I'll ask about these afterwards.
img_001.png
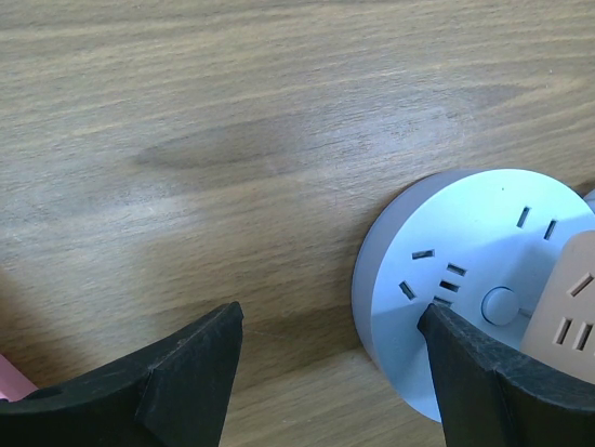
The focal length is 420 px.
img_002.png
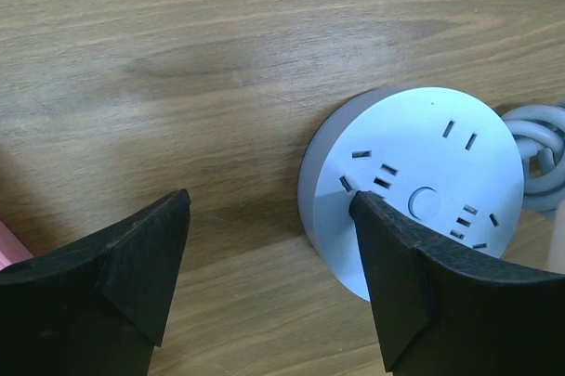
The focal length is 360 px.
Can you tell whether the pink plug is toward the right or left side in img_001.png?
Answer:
left
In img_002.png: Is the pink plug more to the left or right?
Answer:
left
